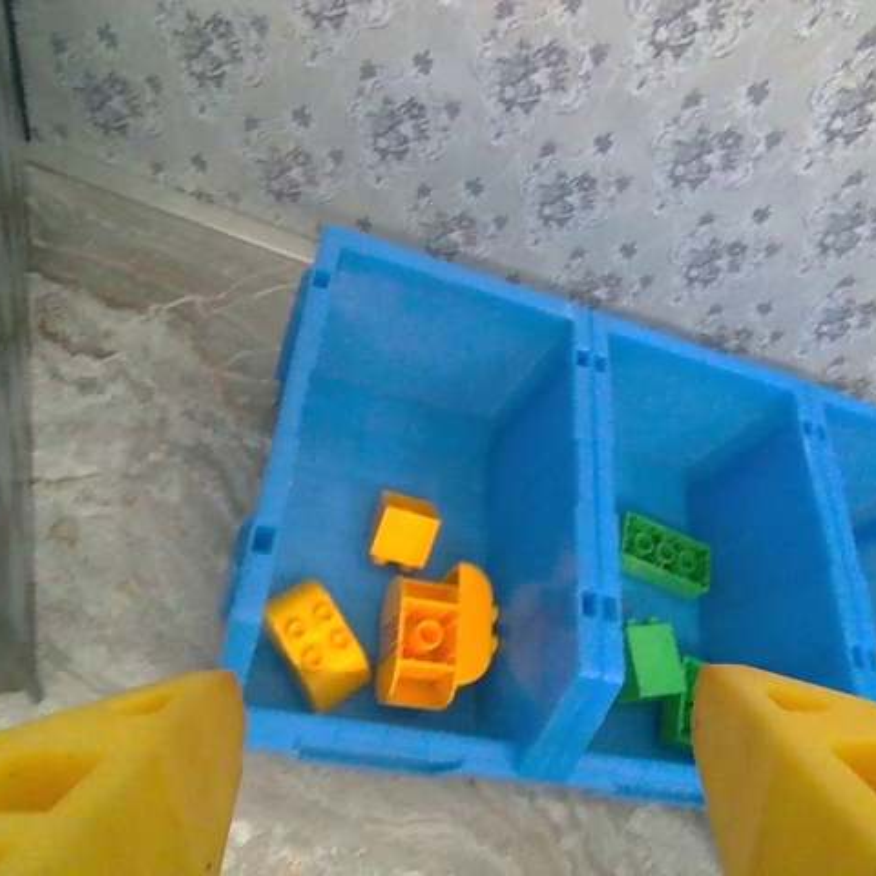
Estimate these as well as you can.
> If you pan a magnifier downward starting at the photo's top edge, which of the small green plastic brick @ (659,555) or the green lego @ (676,707) does it pass over first?
The small green plastic brick.
> If someone pokes the right side of the yellow lego @ (323,652) from the camera's perspective, does it slide closer or farther with respect to the small green plastic brick @ (659,555)?
Farther.
> If this picture were projected onto a screen, which side would the green lego @ (676,707) be on for the audience in front: right or left?
Right.
> If columns are counted from the image's right edge, is the green lego @ (676,707)'s column number minus the yellow lego @ (323,652)'s positive or negative?
Negative.
> Viewed in portrait after an anticlockwise quarter-turn, does the small green plastic brick @ (659,555) lie toward the bottom or top?
Top.
